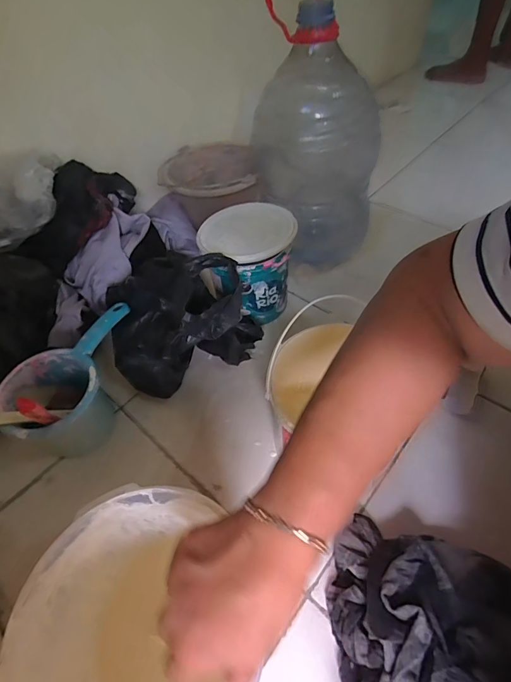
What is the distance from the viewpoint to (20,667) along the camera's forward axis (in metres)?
0.32

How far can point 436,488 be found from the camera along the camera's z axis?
1.732 feet

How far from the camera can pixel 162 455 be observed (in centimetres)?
59.3

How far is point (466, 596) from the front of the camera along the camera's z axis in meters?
0.41

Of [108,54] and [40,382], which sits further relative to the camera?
[108,54]

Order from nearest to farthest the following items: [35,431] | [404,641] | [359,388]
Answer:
[359,388]
[404,641]
[35,431]

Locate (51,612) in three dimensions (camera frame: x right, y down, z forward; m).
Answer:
(-0.186, 0.246, 0.361)

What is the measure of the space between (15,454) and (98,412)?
0.14m

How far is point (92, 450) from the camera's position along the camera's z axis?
58.5 cm

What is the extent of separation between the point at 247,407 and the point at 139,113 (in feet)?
3.39

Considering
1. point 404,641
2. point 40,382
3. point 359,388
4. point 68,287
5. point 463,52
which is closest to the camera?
point 359,388

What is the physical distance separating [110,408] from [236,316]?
0.28 metres

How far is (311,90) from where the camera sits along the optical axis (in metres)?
0.58

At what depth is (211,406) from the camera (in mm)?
625

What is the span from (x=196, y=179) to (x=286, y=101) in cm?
40.3

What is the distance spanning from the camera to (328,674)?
0.43m

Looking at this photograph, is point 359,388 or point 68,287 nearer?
point 359,388

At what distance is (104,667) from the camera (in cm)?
40.3

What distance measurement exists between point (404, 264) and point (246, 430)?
1.272ft

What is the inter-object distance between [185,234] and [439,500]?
687 mm

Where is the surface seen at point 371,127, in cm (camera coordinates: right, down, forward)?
(19.2, -35.2, 60.5)

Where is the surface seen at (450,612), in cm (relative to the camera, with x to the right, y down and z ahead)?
(20.2, 28.1, 40.5)

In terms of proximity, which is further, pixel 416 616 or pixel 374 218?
pixel 374 218
